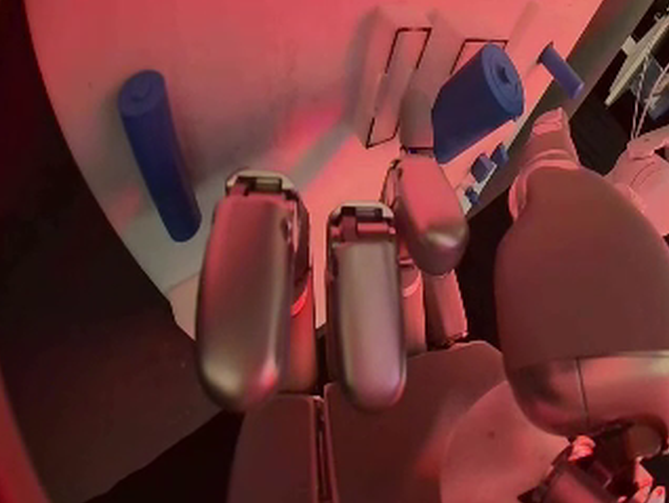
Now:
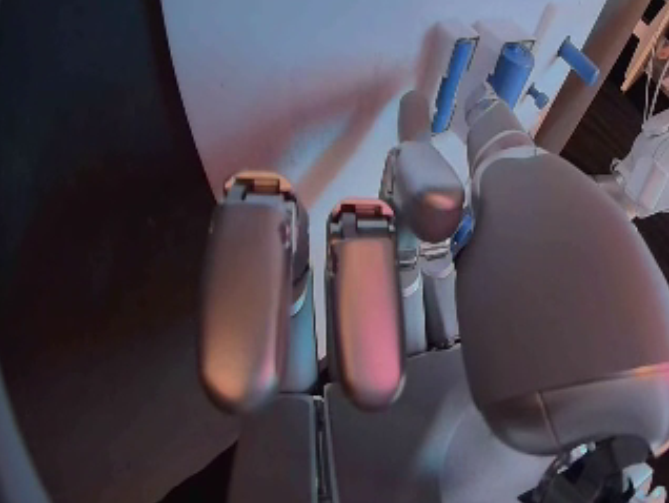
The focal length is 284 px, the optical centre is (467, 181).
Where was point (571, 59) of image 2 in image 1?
[553, 68]
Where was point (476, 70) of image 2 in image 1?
[428, 68]
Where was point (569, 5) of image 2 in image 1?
[554, 6]
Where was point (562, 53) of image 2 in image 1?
[544, 60]
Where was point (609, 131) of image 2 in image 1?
[591, 145]
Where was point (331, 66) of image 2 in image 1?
[228, 57]
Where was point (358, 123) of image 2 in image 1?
[275, 127]
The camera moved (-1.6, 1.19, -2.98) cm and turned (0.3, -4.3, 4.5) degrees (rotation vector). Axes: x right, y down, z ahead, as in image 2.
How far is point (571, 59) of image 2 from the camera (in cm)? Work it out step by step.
In image 1: (553, 68)
Lens distortion: too large to triangulate
Estimated depth ≈ 25.1 cm
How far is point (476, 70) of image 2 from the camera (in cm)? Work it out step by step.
In image 1: (428, 68)
Lens distortion: too large to triangulate
Estimated depth ≈ 15.6 cm
